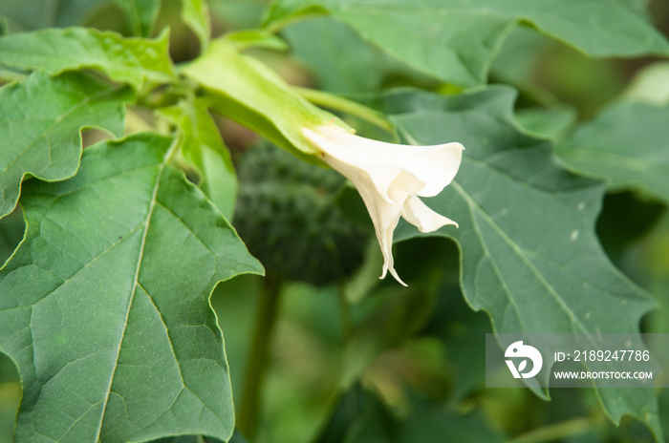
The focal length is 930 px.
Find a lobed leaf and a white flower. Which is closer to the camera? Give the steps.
Lobed leaf: pixel (525, 231), depth: about 23.2 cm
White flower: pixel (390, 179), depth: about 19.0 cm
Comparison: 19.0 < 23.2
Closer to the camera: white flower
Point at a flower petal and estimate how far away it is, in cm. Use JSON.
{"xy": [423, 216], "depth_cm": 19.7}
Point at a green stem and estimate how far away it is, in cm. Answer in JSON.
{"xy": [345, 107], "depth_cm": 25.2}
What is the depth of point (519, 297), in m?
0.22
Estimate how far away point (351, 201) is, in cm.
22.8
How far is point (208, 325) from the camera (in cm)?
19.4
